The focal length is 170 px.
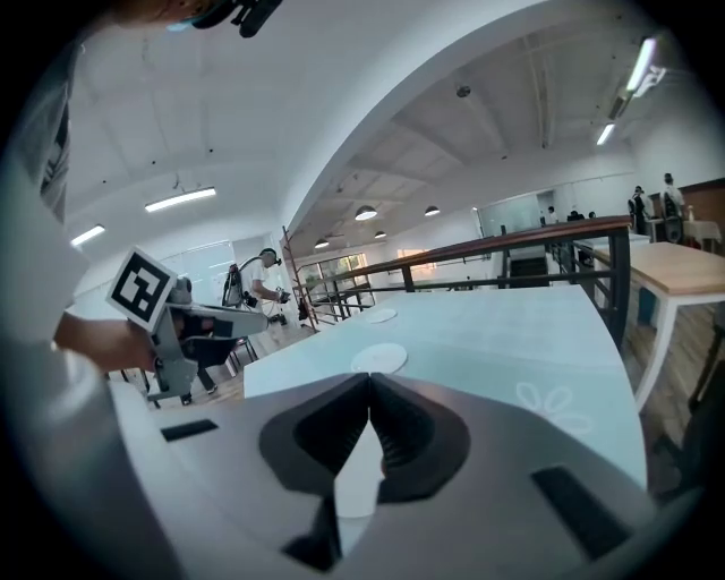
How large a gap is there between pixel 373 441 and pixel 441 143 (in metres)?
5.476

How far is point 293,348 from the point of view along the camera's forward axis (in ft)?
2.251

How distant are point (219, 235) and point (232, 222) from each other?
395 millimetres

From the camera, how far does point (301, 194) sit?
217.0cm

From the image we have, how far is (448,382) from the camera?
0.969 feet

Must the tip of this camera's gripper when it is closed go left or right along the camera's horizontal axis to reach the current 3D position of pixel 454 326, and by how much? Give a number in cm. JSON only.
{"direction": "right", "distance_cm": 27.6}

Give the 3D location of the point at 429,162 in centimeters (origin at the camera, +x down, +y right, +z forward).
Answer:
(-383.7, 182.4, 434.7)

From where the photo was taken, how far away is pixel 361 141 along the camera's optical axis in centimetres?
125.8

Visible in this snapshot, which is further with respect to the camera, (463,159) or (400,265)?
(463,159)

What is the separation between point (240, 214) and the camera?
10.029 feet

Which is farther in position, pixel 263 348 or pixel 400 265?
pixel 263 348

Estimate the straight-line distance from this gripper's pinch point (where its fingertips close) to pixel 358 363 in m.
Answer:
0.384

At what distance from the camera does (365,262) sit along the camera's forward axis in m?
6.839

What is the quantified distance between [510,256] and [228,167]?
8001mm

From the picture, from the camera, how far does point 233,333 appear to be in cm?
17.2

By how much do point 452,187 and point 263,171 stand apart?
19.176 feet

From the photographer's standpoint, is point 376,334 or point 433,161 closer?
point 376,334

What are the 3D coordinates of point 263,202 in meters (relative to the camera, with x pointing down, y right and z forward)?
(-2.019, -2.473, 3.360)

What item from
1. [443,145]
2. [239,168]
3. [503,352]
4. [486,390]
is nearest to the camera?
[486,390]

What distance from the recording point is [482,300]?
0.624 meters

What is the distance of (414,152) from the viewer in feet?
12.376

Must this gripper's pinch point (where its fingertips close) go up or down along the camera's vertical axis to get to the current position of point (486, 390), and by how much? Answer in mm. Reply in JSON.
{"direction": "down", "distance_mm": 126}

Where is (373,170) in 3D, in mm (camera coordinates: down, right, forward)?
(-3176, 95, 4054)

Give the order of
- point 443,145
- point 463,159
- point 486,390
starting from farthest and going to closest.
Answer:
point 463,159 > point 443,145 > point 486,390

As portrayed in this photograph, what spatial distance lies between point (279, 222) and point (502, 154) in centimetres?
677.6

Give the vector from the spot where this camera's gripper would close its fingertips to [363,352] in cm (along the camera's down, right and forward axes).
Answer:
(14.4, -1.3, 40.0)

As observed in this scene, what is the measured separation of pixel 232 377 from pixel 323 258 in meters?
4.775
